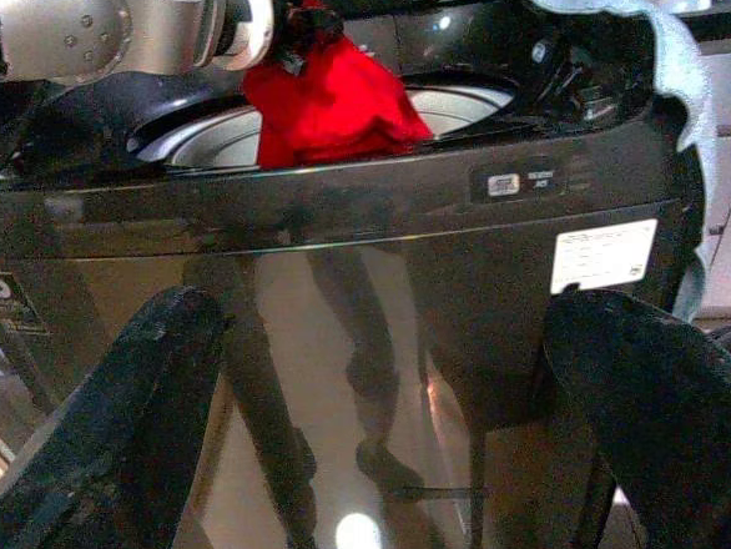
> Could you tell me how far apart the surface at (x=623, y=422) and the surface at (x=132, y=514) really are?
It's about 7.3 centimetres.
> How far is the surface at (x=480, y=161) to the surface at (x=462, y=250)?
Roughly 5.9 centimetres.
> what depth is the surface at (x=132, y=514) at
6.1 centimetres from the camera.
